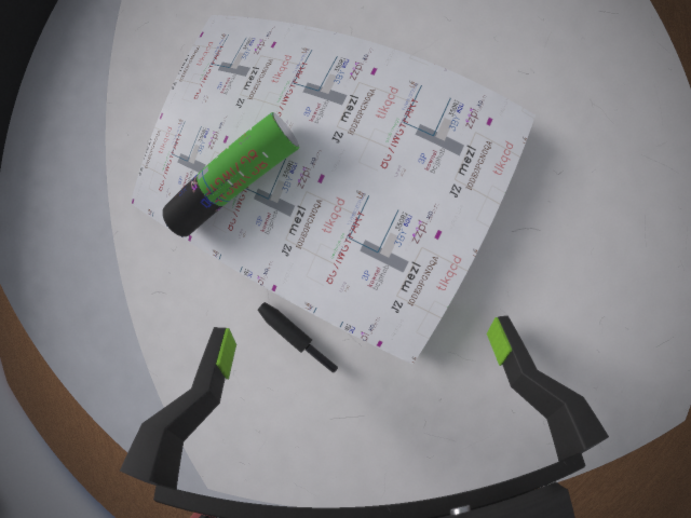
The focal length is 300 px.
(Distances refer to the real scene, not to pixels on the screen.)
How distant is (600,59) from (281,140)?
0.556 ft

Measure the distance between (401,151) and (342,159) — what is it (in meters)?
0.023

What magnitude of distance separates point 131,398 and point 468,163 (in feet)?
0.925

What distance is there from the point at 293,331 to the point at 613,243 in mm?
163

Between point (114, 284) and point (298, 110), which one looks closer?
point (298, 110)

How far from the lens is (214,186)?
0.347 ft

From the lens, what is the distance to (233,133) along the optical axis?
4.71 inches

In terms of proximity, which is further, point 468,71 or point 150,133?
point 150,133

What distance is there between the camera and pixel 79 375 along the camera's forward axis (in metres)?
0.202

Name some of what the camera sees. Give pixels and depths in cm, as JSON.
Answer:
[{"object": "book", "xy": [353, 178], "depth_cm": 11.3}, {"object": "battery", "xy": [230, 174], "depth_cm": 10.4}, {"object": "plug", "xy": [293, 334], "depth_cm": 13.2}]

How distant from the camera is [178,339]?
6.20 inches

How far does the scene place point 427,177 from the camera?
4.22 inches

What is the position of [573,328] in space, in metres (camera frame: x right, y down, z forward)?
(0.112, 0.034, 0.113)

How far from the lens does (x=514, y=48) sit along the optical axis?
10.1 centimetres

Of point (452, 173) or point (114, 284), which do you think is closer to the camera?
point (452, 173)

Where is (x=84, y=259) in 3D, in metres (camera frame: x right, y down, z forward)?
(-0.206, 0.000, 0.172)

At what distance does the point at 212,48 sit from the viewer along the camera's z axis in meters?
0.116

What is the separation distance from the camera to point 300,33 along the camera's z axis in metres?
0.107
